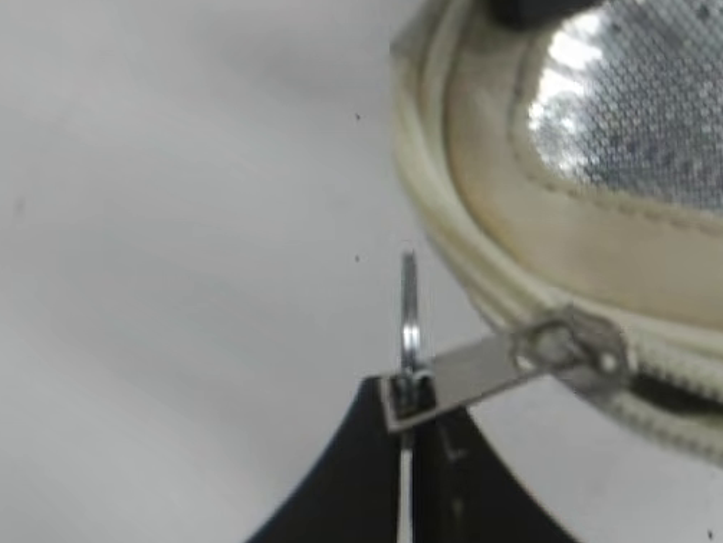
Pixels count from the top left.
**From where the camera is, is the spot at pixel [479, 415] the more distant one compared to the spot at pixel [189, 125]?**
Nope

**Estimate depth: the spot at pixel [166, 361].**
0.261 metres

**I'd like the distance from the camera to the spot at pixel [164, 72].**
0.270 metres

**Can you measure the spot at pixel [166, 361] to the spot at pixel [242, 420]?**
0.037 metres

